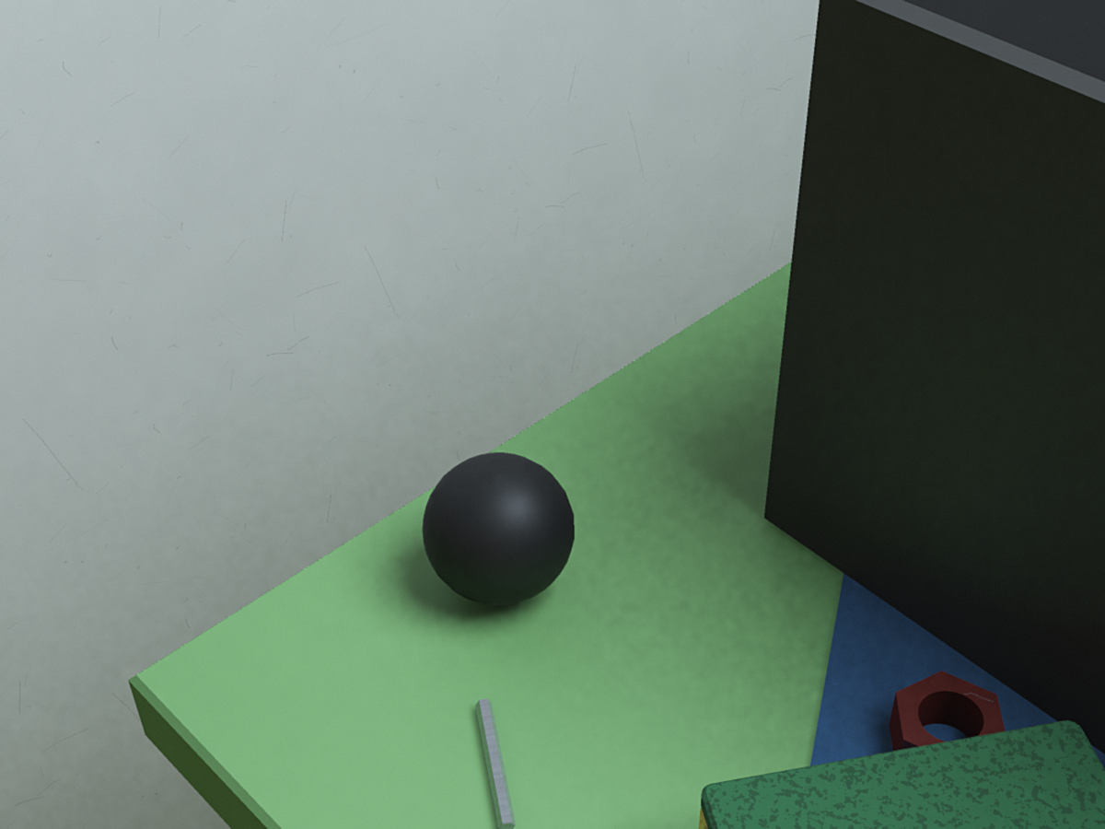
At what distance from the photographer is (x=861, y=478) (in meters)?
0.41

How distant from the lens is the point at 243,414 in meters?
0.81

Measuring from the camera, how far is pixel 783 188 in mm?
1088

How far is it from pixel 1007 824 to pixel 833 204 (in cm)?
15.1

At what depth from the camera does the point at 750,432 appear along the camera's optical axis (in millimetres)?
486

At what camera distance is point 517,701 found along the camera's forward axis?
0.41 meters

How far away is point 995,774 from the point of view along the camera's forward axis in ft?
1.12

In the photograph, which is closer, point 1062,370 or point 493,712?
point 1062,370

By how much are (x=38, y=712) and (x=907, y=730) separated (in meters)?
0.57

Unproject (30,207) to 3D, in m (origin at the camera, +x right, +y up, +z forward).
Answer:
(-0.228, 0.091, 0.661)

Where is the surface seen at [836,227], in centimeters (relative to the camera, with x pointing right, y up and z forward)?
(7.0, 4.6, 37.4)

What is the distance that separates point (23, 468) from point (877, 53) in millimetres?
518

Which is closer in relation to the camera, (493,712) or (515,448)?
(493,712)

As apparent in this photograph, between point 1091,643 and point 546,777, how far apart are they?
0.14 metres

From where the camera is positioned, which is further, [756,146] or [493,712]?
[756,146]

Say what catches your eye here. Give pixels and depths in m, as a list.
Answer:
- ball (498, 529): 0.403 m

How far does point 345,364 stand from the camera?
0.85 metres

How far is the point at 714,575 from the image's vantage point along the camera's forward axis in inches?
17.27
